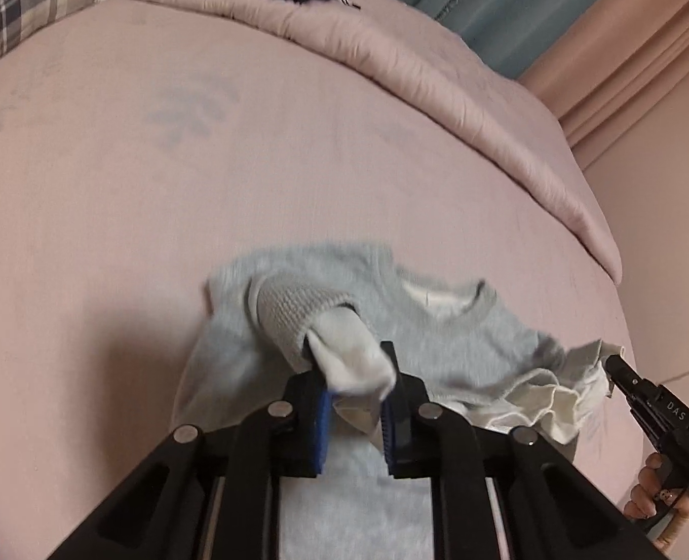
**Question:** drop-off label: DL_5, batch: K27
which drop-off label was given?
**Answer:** DL_5

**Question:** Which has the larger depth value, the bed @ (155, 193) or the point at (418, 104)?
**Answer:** point at (418, 104)

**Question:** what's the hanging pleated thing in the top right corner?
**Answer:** It looks like a pinkish-tan curtain.

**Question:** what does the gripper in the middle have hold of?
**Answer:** part of a grey garment, pale inside showing

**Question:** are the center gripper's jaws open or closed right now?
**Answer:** They're mostly closed, pinching some fabric between them.

